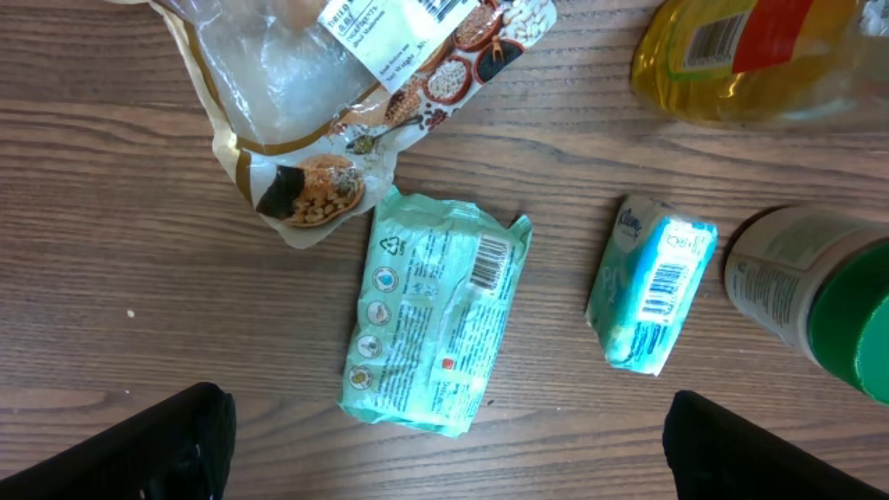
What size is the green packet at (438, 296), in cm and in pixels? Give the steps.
Real span ≈ 12.4 cm
Edge pixels: (411, 427), (458, 201)
Apparent span = √((458 − 411)² + (427 − 201)²) = 231 px
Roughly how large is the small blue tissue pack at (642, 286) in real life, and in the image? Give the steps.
Real span ≈ 7.6 cm
Edge pixels: (610, 363), (676, 208)
Apparent span = √((676 − 610)² + (363 − 208)²) = 168 px
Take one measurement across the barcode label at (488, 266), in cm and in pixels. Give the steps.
Real span ≈ 2.4 cm
Edge pixels: (482, 287), (497, 240)
Apparent span = √((497 − 482)² + (287 − 240)²) = 49 px
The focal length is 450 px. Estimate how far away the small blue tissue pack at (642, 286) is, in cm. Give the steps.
Depth = focal length × real span ÷ apparent span = 450 × 7.6 ÷ 168 = 20.4 cm
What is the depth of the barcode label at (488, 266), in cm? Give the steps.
Depth = focal length × real span ÷ apparent span = 450 × 2.4 ÷ 49 = 22.0 cm
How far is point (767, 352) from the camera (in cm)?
26.4
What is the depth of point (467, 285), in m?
0.222
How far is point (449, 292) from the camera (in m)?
0.224
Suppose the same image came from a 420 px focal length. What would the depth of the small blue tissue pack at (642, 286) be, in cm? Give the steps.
Depth = focal length × real span ÷ apparent span = 420 × 7.6 ÷ 168 = 19.0 cm
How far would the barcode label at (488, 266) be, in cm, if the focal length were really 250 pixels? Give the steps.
Depth = focal length × real span ÷ apparent span = 250 × 2.4 ÷ 49 = 12.2 cm
